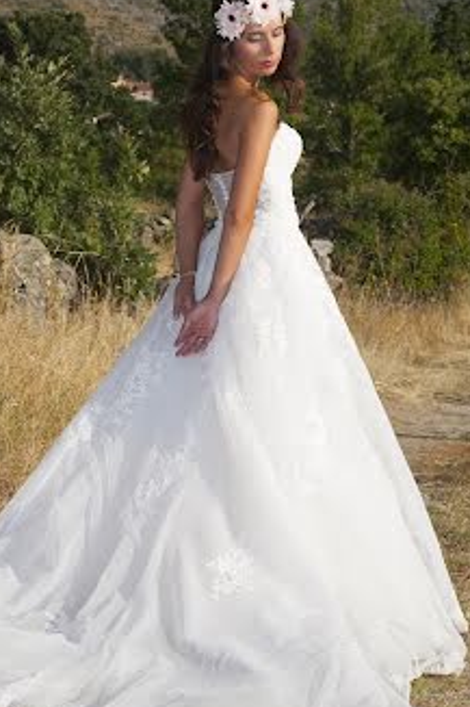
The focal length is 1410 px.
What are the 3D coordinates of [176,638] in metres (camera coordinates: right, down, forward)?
(-0.19, 0.92, 4.62)

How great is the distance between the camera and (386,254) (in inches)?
693

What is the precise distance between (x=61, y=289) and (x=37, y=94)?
112 inches

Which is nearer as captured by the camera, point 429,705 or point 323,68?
point 429,705

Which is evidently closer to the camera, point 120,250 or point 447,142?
point 120,250

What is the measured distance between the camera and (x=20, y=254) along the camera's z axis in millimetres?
12682

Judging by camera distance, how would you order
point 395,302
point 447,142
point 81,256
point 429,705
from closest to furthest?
point 429,705 → point 81,256 → point 395,302 → point 447,142

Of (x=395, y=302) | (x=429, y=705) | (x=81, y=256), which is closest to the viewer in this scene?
(x=429, y=705)

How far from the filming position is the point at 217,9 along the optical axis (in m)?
5.09

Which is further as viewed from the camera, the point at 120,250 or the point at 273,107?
the point at 120,250

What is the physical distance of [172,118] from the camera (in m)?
26.0

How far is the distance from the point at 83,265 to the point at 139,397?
30.4ft

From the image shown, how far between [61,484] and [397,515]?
121 cm

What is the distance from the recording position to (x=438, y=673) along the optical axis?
5.15 metres

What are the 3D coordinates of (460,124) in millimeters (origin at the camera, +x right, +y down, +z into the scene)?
(3551, -3596, 22003)

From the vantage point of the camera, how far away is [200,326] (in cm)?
496

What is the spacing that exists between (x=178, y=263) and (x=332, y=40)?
62.3ft

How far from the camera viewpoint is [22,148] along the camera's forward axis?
13.8m

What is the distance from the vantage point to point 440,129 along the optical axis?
2154cm

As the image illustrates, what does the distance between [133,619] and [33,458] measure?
303 cm

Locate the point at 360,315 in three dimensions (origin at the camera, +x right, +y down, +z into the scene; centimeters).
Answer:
(133, -40, 1497)

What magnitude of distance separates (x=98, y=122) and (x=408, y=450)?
39.6ft

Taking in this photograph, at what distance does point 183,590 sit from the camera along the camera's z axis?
468 centimetres
